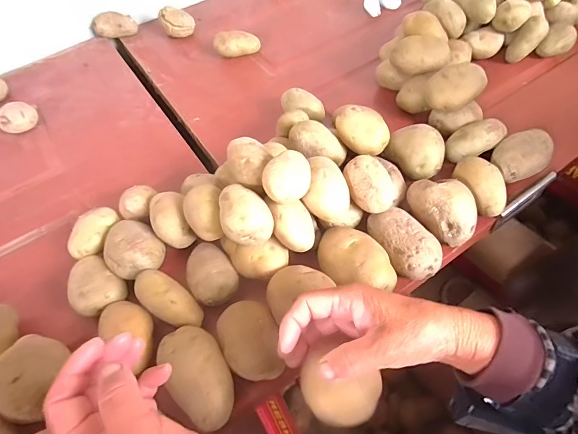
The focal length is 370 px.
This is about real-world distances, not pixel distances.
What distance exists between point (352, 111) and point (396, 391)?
488mm

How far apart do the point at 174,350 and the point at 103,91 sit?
1.704 ft

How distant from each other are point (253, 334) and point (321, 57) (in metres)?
0.506

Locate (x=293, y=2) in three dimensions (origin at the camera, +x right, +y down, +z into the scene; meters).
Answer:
(0.010, -0.451, 0.779)

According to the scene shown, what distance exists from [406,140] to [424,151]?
0.095 ft

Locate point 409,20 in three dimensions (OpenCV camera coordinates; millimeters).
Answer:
(185, -300, 553)

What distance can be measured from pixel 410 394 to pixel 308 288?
1.390 feet

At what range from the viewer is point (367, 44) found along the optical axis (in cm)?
65.0

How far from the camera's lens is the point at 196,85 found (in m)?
0.662

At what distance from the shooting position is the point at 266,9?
77.5 centimetres

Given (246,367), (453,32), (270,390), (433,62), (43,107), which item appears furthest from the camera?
(43,107)

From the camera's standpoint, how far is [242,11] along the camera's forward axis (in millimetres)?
778

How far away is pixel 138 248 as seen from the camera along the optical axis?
408 mm

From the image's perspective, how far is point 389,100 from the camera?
566 millimetres

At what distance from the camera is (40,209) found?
0.533m

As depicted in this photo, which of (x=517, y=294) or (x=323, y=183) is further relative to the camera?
(x=517, y=294)

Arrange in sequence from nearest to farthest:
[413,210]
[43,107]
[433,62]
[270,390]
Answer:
1. [270,390]
2. [413,210]
3. [433,62]
4. [43,107]

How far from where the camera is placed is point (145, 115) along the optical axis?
0.608 metres

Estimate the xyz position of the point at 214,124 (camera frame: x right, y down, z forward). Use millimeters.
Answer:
(-116, -147, 596)

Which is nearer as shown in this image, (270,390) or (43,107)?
(270,390)

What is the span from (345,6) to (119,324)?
71.3cm

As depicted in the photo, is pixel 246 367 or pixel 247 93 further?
pixel 247 93

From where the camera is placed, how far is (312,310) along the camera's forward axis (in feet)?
0.896
